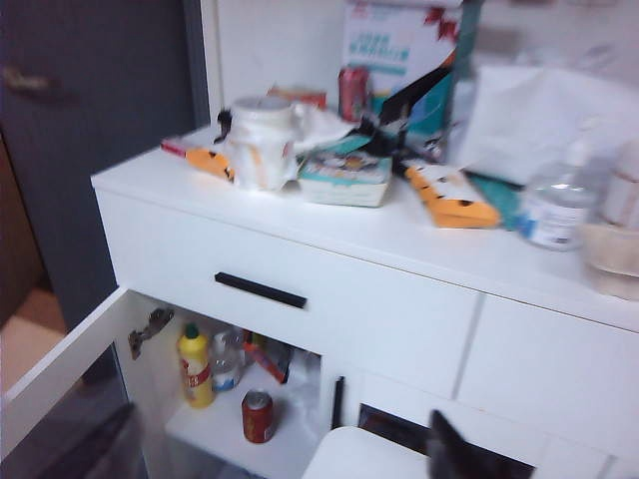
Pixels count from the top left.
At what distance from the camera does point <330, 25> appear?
1096 millimeters
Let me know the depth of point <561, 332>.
499 millimeters
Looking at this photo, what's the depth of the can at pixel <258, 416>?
966 millimeters
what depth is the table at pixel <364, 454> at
684 millimeters
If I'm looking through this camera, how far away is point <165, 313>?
927 millimeters
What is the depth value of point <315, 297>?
636 millimeters
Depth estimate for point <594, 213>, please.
560 millimeters
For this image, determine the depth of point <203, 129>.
924 millimeters
